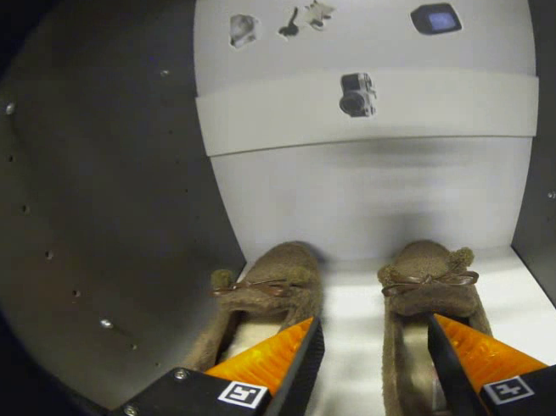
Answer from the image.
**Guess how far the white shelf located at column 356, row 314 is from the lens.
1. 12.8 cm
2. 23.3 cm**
2.

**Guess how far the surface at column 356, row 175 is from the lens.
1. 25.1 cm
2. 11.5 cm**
1.

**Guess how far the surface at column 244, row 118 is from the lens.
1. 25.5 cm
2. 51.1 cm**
1.

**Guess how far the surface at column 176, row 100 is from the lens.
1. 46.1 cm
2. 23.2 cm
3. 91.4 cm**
2.

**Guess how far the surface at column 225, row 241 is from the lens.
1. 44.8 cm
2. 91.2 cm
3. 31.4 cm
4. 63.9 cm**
3.

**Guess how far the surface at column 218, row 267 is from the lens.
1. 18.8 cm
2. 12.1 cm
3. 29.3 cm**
3.

